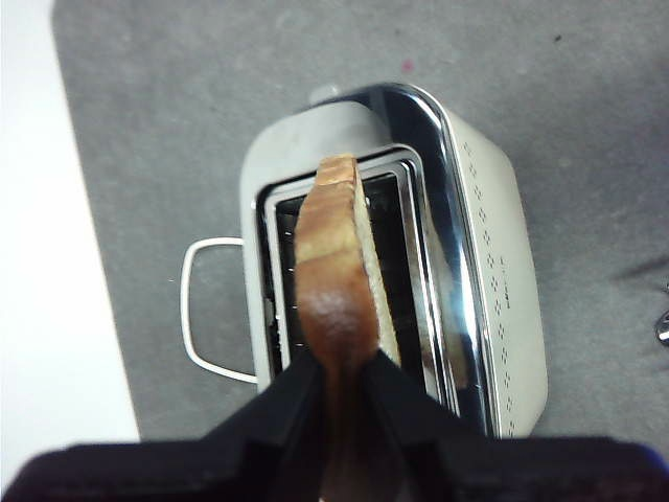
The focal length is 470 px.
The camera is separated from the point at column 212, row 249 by 23 in.
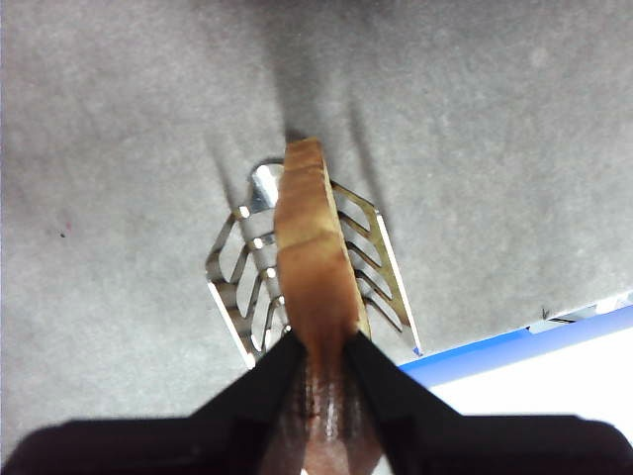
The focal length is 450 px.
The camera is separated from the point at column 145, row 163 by 9 in.
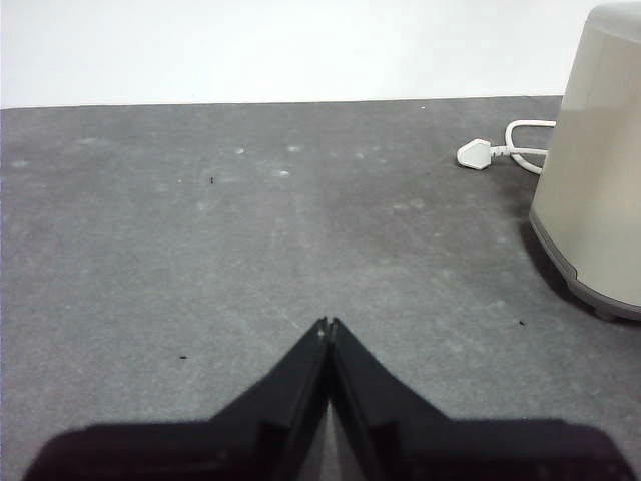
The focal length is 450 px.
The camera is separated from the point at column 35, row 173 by 19 in.
